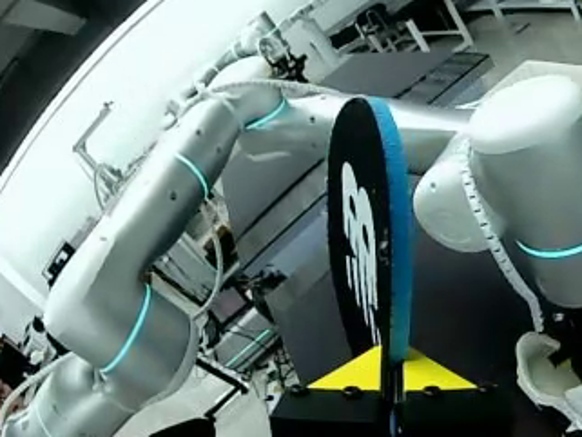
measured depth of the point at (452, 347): 24 inches
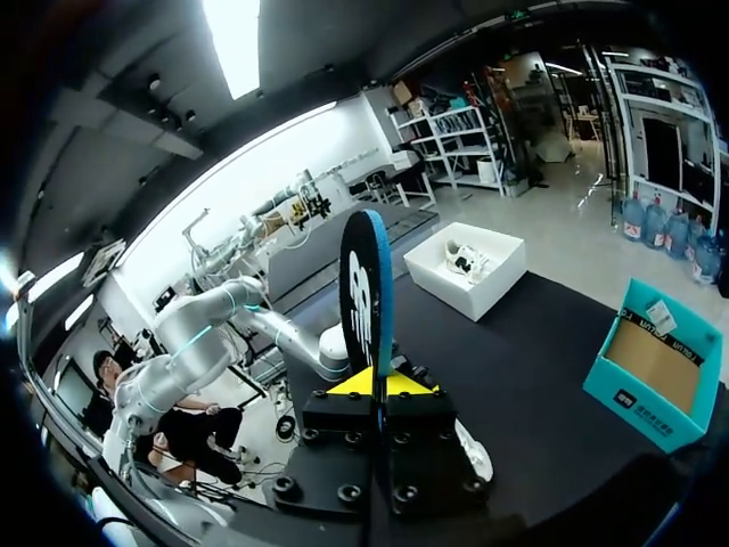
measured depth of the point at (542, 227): 86 inches
